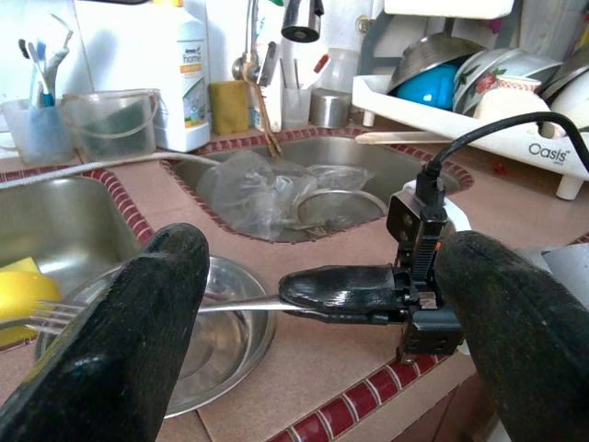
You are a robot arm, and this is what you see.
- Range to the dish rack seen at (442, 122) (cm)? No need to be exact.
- Around 62 cm.
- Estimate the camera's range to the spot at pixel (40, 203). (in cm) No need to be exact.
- Around 50 cm.
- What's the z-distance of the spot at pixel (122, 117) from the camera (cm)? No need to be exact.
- Around 50 cm.
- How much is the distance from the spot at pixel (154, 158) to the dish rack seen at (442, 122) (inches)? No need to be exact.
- Around 18 in.
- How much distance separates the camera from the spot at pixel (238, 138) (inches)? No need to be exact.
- Around 27 in.
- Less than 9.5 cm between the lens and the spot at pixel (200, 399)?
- No.
